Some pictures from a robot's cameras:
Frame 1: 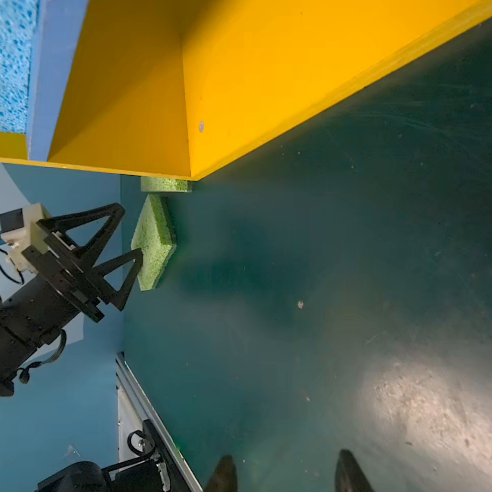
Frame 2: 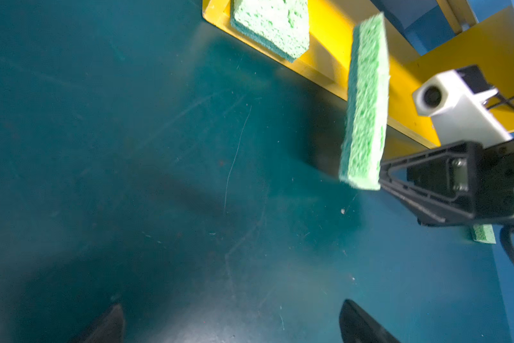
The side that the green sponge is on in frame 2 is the right.
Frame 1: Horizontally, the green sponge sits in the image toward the left.
